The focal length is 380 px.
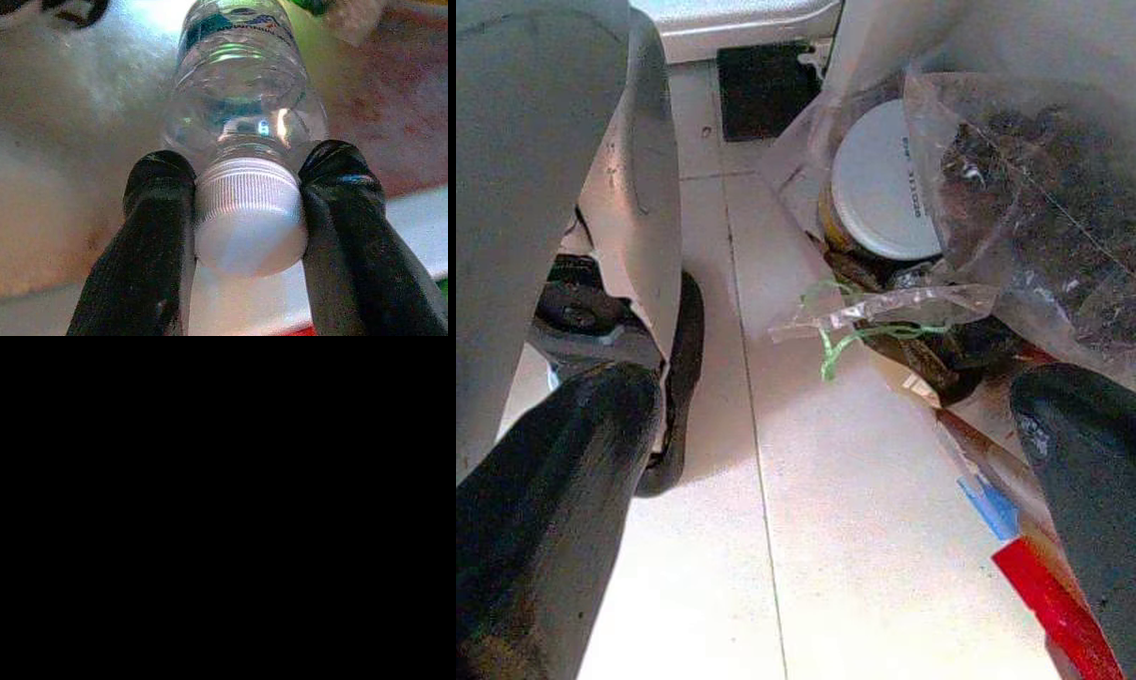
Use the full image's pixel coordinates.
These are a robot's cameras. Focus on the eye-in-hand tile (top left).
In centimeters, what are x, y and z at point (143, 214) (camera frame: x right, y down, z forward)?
(-1.5, 0.9, 7.2)

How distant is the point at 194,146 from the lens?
0.398 ft

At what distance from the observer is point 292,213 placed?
84 millimetres

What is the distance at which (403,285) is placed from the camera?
6.0cm

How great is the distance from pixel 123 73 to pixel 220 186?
0.550 feet

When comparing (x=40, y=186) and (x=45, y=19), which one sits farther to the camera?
(x=45, y=19)

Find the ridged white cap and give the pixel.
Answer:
(250, 223)

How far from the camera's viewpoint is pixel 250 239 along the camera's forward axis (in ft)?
0.283

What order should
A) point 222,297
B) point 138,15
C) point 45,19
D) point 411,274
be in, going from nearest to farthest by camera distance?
point 411,274 → point 222,297 → point 45,19 → point 138,15

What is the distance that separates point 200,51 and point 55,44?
0.146 m

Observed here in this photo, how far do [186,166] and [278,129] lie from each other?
0.112 feet

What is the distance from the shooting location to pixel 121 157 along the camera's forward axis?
0.581 ft

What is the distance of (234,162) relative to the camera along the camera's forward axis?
0.295 feet

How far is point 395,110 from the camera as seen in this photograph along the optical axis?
0.219 metres

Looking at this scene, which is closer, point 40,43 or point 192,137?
point 192,137

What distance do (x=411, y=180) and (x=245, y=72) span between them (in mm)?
98

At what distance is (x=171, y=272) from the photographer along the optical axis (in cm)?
6.3

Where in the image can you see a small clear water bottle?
(239, 96)

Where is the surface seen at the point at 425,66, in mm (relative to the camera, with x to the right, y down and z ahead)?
(137, -69, 259)
